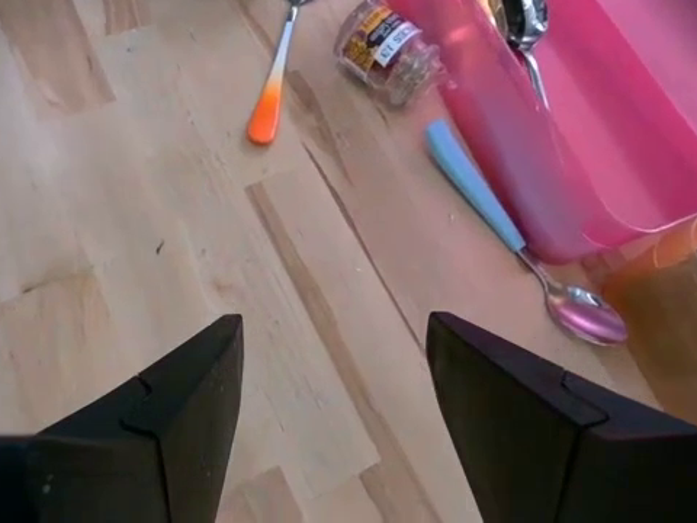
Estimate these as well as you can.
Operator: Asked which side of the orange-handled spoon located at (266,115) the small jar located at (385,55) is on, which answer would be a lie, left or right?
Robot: left
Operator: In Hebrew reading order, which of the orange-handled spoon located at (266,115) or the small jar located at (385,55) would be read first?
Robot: the small jar
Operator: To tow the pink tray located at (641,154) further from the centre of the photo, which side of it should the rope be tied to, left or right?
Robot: right
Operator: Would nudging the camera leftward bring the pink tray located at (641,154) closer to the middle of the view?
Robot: no
